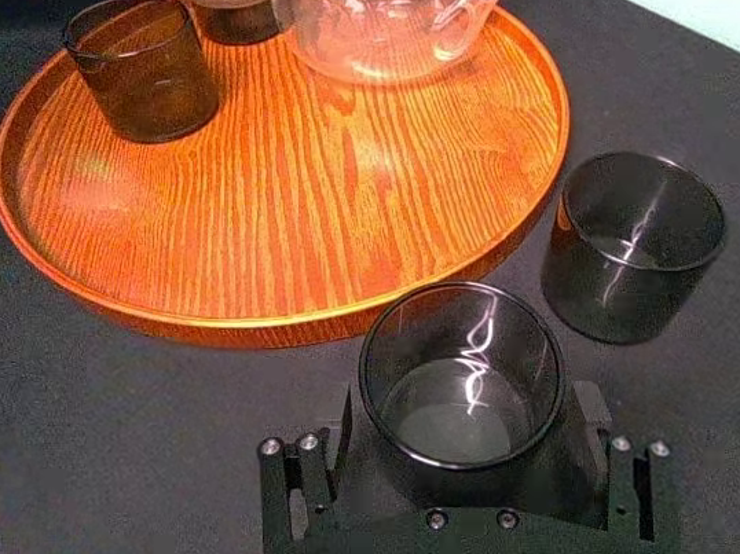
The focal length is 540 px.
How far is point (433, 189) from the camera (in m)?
0.297
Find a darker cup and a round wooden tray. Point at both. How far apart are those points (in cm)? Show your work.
Darker cup: at (173, 96), depth ≈ 30.4 cm
Round wooden tray: at (266, 230), depth ≈ 27.8 cm
Offset in the image plane ≈ 9.7 cm
Depth offset = 30.4 − 27.8 = 2.6 cm
Total distance = √(offset in the image plane² + depth offset²) = √(9.7² + 2.6²) = 10.0 cm
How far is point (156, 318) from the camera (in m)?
0.226
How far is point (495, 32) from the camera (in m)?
0.396
